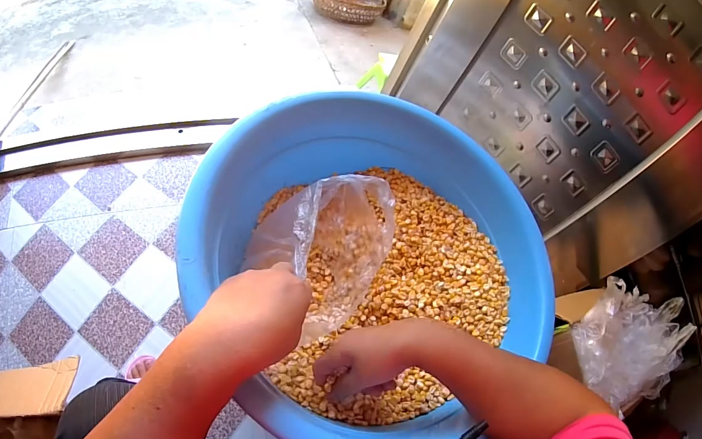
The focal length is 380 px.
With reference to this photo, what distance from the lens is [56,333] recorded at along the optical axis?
0.627m

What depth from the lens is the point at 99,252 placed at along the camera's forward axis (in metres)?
0.752

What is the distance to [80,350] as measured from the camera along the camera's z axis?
63.1cm

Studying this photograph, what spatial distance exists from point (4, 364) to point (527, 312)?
1.015 meters

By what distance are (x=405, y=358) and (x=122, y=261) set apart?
0.724 m

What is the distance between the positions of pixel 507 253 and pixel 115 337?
77.7 centimetres

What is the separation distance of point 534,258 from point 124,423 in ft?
1.671

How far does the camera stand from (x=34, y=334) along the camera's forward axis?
0.598 metres

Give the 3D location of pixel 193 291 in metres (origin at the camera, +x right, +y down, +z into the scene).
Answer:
(-0.135, 0.061, 0.303)

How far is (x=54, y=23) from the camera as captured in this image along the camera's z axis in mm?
1386

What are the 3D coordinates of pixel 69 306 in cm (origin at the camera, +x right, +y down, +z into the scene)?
(-62.6, 18.3, 66.8)

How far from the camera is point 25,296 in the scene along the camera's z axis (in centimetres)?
63.1

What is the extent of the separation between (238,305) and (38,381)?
0.445m

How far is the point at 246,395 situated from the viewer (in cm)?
27.9

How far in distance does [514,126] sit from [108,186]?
981 millimetres

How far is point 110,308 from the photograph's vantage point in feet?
2.301

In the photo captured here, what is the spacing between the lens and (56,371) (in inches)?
17.02

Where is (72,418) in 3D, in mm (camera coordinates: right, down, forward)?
(-276, 197, 267)
